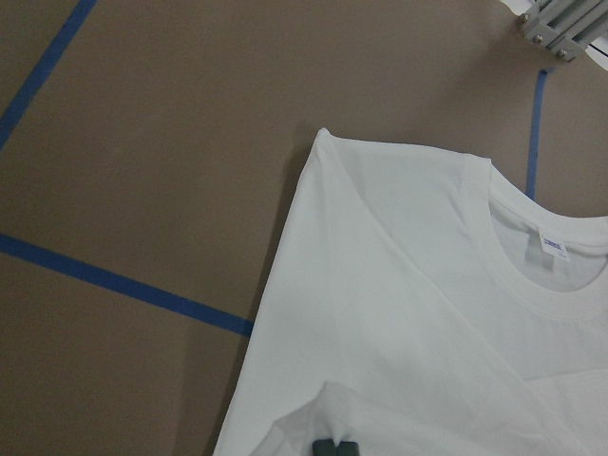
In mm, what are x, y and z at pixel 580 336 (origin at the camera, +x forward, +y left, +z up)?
(369, -232, -89)

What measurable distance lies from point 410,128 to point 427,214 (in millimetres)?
79

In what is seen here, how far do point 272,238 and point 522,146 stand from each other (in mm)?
267

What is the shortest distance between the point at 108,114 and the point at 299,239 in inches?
6.15

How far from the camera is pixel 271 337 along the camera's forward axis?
0.29 meters

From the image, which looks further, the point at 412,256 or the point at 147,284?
the point at 412,256

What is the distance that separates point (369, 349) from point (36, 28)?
31.8cm

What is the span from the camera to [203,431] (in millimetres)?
260

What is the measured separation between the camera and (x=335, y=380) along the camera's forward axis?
0.29m

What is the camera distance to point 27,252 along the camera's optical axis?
260mm

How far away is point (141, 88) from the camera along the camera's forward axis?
0.31 m

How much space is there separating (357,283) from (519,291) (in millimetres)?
146

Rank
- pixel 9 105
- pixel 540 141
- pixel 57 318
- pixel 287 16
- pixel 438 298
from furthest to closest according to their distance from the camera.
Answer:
pixel 540 141, pixel 287 16, pixel 438 298, pixel 9 105, pixel 57 318

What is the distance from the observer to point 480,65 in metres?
0.43

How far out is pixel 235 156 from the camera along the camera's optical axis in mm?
321

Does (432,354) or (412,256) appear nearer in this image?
(432,354)

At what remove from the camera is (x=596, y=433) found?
0.34 metres

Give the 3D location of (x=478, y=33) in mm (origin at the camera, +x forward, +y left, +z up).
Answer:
(447, -176, 200)

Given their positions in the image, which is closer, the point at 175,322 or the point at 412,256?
the point at 175,322

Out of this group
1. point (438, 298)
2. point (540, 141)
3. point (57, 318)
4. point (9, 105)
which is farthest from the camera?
point (540, 141)

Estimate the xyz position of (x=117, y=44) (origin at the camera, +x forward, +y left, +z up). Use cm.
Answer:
(31.8, 13.5, 13.5)

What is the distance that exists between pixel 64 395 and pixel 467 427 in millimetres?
260

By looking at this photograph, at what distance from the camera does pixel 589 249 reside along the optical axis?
40.5cm
